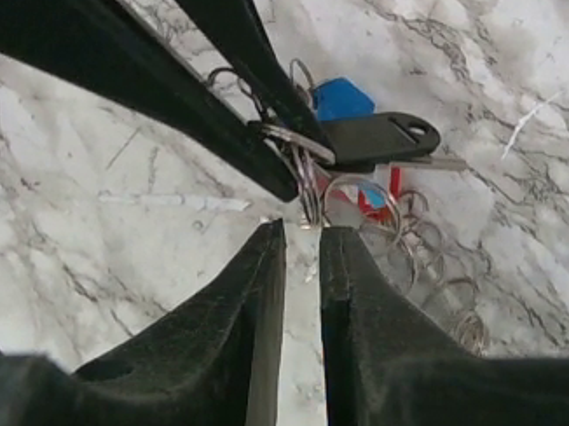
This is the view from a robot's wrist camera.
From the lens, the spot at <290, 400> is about 353mm away.
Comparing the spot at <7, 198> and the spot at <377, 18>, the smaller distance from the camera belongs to the spot at <377, 18>.
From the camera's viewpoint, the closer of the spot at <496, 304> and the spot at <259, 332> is the spot at <259, 332>.
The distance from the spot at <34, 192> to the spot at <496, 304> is 270mm.
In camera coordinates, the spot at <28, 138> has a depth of 419mm.
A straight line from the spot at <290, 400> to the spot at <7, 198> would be 209mm long.
